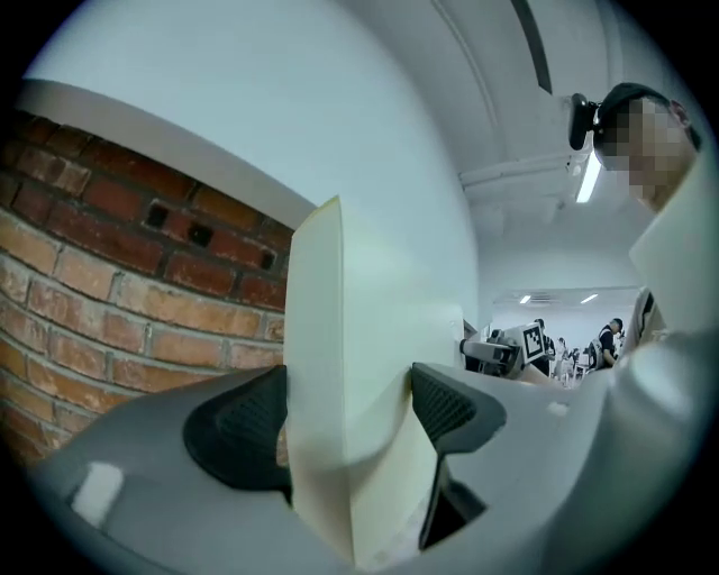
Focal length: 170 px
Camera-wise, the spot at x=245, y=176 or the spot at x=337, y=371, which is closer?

spot at x=337, y=371

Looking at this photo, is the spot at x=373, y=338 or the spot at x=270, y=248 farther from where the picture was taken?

spot at x=270, y=248

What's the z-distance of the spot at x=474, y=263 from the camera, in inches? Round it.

69

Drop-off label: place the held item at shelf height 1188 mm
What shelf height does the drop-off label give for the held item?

1188 mm

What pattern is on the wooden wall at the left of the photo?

The wall is brick, not wood.

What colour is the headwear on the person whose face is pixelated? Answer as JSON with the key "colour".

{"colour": "black"}

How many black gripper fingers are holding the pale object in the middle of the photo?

Two

